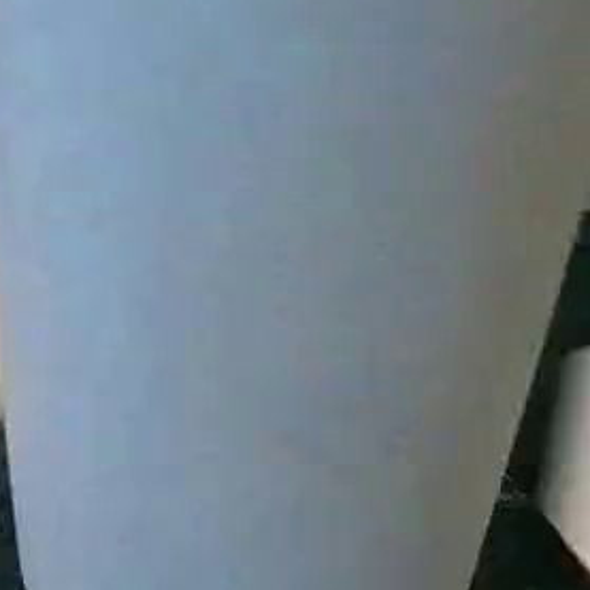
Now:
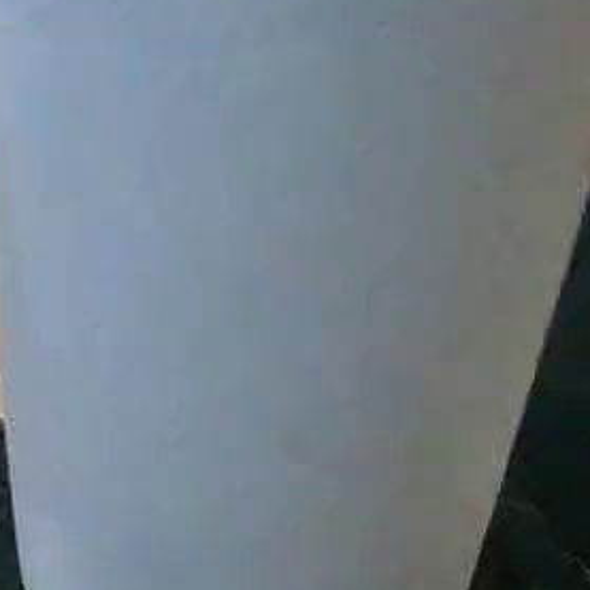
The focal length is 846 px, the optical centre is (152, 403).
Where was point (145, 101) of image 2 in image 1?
out of view
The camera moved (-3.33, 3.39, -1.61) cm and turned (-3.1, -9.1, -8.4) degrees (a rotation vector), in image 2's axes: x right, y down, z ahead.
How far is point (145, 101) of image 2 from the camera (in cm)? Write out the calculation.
Match in image 1: out of view, so can't triangulate
Estimated depth ≈ 4.5 cm
